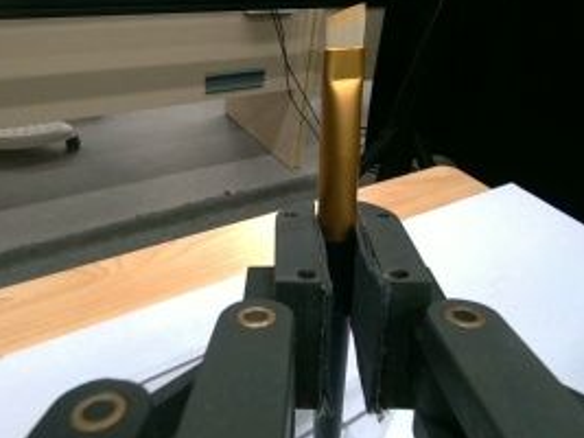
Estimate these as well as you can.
Q: Let me know the depth of the spot at <574, 292>. (in inches) Tell me briefly.
A: 18.2 inches.
Q: Let me know the depth of the spot at <416, 97>. (in inches) Tell me briefly.
A: 58.2 inches.
Q: Let me know the depth of the spot at <390, 250>. (in inches) Tell me briefly.
A: 3.4 inches.
Q: Let me know the depth of the spot at <445, 428>. (in inches) Tell me briefly.
A: 2.8 inches.
